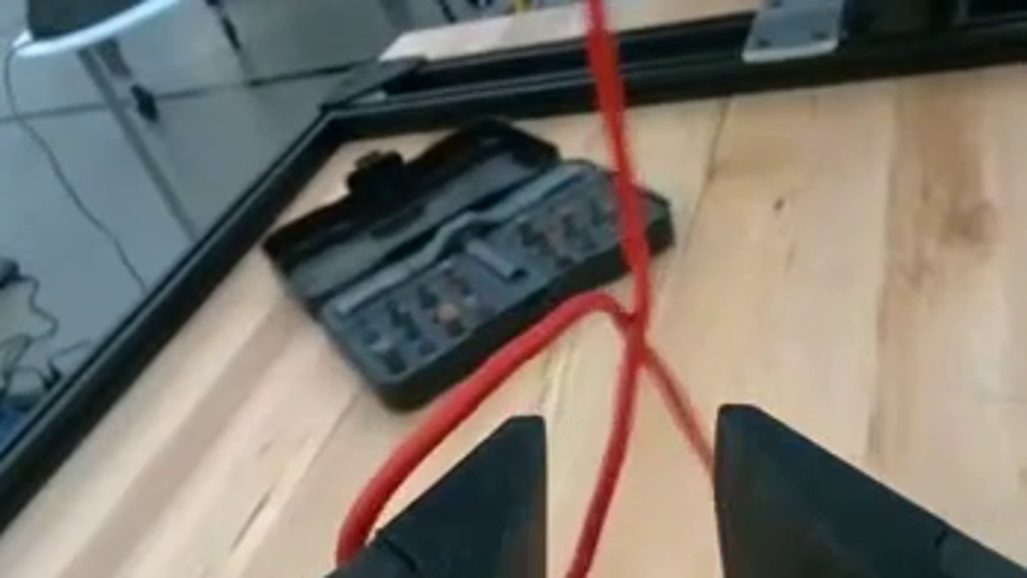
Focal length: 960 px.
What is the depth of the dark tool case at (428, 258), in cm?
48.6
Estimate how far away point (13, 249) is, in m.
2.624
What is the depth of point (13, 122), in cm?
359.1
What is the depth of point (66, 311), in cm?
223.5
